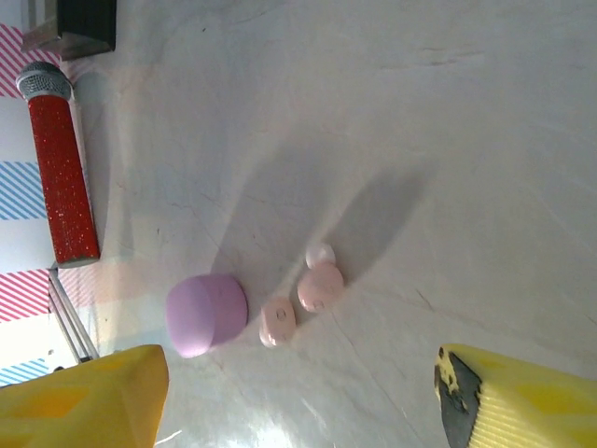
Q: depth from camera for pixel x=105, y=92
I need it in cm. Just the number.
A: 34.3
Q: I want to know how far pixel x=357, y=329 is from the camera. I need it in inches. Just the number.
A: 5.8
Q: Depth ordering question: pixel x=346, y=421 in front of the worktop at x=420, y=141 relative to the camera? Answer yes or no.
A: no
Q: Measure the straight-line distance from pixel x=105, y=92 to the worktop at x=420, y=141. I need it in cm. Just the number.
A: 32.6
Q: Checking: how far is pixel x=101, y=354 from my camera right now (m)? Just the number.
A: 0.411
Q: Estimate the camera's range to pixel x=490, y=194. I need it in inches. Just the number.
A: 4.3
